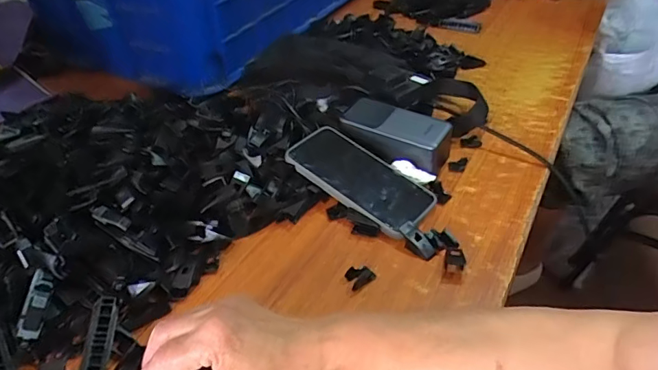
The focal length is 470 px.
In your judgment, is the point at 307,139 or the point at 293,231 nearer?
the point at 293,231

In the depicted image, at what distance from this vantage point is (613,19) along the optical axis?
1.241m

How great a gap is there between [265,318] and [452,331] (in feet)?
0.454

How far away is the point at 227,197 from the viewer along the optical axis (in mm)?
490

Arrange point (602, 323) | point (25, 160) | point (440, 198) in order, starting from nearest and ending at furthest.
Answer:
1. point (602, 323)
2. point (25, 160)
3. point (440, 198)

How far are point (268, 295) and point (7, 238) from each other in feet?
0.768

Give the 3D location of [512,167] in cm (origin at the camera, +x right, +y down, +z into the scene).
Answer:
(22.4, -2.1, 57.4)

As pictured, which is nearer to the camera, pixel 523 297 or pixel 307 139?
pixel 307 139

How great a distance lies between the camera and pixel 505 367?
324mm

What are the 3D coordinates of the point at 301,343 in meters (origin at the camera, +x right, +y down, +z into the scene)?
(-0.019, 0.112, 0.331)

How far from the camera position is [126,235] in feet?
1.464

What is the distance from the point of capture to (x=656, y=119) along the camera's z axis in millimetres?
799

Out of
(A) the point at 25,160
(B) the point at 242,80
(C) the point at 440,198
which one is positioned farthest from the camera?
(B) the point at 242,80

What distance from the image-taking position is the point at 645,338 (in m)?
0.308

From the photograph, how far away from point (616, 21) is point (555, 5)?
32.5 cm

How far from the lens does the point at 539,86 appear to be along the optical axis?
73.5cm

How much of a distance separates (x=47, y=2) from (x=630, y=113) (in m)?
0.984

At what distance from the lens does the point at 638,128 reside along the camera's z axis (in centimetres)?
79.3

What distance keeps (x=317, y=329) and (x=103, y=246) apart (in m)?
0.226

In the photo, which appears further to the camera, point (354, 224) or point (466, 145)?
point (466, 145)

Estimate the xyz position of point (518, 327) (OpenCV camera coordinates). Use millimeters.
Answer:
(137, 103, 341)

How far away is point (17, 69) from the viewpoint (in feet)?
2.583

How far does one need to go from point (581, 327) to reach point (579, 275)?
36.86 inches
